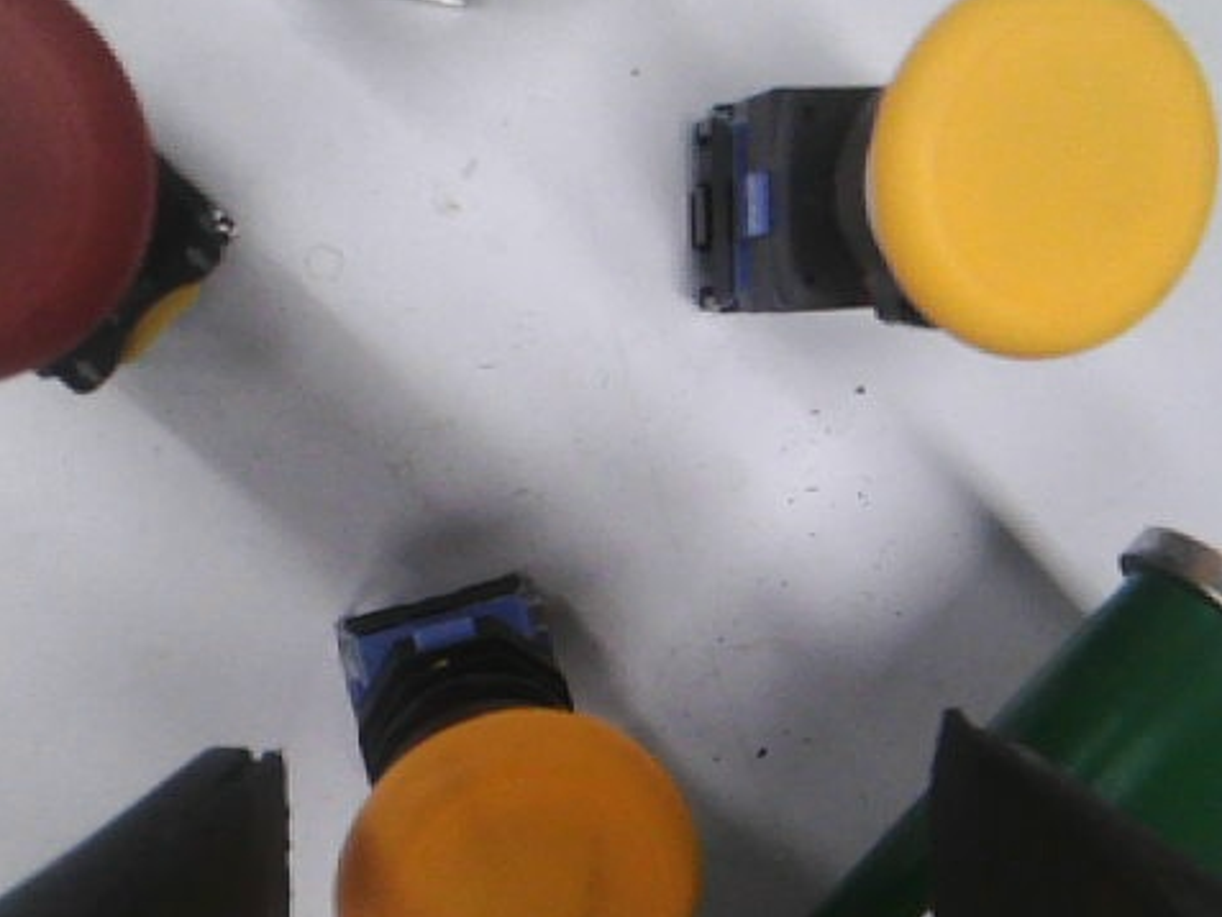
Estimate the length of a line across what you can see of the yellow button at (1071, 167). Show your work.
Real span ≈ 3.7 cm
Edges: (869, 167), (1215, 167)
Span in the image = 1215 − 869 = 346 px
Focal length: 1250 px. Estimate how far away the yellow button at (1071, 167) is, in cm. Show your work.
Distance = focal length × real span ÷ span in the image = 1250 × 3.7 ÷ 346 = 13.4 cm
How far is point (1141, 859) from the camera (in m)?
0.092
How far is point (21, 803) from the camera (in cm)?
19.0
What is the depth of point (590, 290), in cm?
19.6
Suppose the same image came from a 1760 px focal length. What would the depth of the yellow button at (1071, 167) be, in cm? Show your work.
Distance = focal length × real span ÷ span in the image = 1760 × 3.7 ÷ 346 = 18.8 cm
